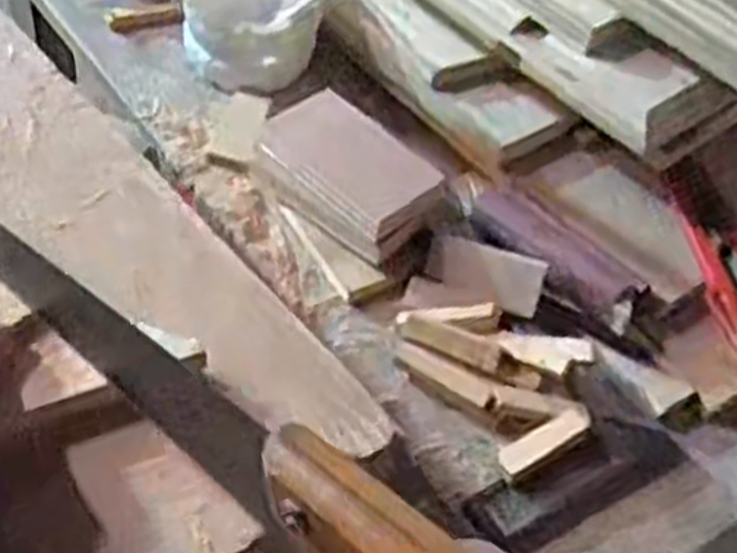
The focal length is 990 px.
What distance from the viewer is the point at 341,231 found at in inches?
21.44

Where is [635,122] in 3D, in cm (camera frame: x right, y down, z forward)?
(13.6, -8.0, 53.6)

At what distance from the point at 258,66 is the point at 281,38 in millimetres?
22

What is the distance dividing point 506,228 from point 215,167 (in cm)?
17.2

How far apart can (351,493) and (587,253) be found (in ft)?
0.991

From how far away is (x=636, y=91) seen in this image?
543 millimetres

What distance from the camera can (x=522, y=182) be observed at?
58.1 cm

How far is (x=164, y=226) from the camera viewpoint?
466mm

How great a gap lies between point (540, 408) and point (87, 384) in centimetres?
23.2

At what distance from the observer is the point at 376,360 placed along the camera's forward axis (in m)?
0.522

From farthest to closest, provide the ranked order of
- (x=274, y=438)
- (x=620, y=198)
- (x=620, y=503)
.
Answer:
1. (x=620, y=198)
2. (x=620, y=503)
3. (x=274, y=438)

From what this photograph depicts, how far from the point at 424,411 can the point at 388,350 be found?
0.037 metres

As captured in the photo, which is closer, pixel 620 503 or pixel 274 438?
pixel 274 438

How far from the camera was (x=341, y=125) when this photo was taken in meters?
0.563

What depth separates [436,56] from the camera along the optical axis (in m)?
0.604

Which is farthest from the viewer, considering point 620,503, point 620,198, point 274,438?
point 620,198

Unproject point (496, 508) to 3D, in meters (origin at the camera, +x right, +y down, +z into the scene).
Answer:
(0.059, 0.109, 0.482)

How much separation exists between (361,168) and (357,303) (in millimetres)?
74

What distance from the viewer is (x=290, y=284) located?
546 millimetres

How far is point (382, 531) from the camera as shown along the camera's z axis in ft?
0.897

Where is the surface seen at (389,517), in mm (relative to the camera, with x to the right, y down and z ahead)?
(5, 65, 275)

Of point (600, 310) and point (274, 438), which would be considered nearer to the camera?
point (274, 438)

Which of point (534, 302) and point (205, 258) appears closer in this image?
point (205, 258)
